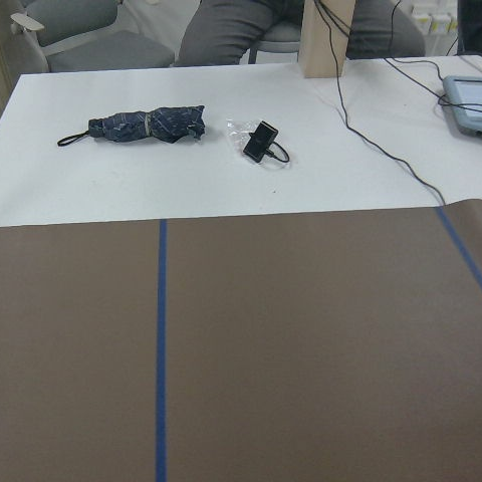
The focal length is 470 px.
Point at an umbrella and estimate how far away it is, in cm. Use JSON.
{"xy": [169, 125], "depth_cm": 97.0}
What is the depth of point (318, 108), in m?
1.072
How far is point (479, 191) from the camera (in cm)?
86.2
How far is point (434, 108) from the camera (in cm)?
106.4
